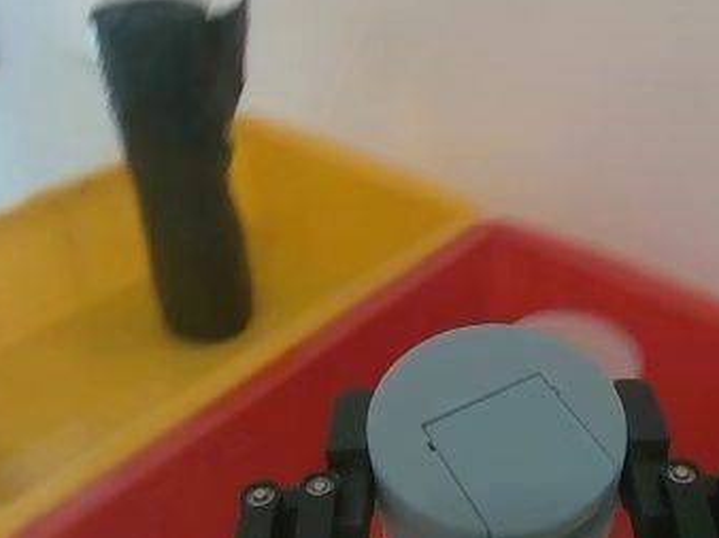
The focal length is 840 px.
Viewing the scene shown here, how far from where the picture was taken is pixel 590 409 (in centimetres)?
15.2

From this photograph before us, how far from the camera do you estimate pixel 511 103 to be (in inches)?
18.23

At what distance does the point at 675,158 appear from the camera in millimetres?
404

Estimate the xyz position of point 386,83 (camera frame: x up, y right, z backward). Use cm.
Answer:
(11.8, 1.7, -52.9)

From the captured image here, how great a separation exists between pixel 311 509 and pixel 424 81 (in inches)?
15.27

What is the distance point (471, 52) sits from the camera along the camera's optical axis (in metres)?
0.47

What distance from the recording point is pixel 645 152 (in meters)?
0.42

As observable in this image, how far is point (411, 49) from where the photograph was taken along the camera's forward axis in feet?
1.63

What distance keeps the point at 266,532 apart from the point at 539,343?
2.40 inches

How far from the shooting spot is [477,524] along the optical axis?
0.468 ft

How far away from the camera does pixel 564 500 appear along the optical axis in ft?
0.47

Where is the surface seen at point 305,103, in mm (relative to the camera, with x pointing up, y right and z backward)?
(118, -37, -594)

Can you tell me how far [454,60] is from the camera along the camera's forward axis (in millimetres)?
477

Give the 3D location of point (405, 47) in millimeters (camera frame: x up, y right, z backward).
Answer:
(134, 28, -501)
